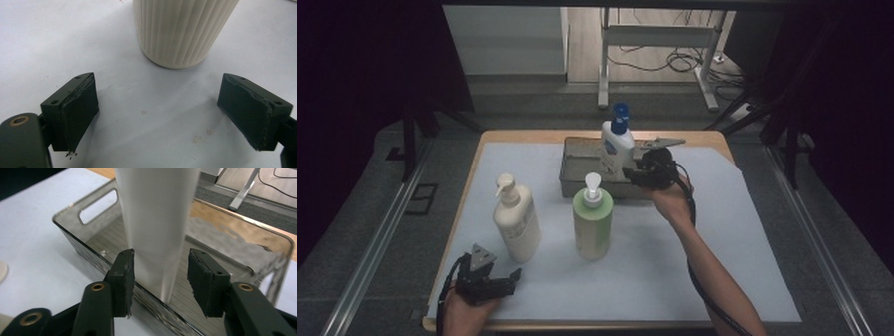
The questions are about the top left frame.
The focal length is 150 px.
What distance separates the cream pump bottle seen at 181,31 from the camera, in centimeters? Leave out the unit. 8.3
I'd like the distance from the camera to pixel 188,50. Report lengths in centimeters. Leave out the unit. 9.7
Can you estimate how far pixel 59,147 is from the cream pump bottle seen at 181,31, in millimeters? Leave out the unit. 81
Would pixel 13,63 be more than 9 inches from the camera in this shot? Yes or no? No
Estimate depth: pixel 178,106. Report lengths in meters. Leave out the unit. 0.103
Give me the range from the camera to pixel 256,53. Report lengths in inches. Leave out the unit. 4.9
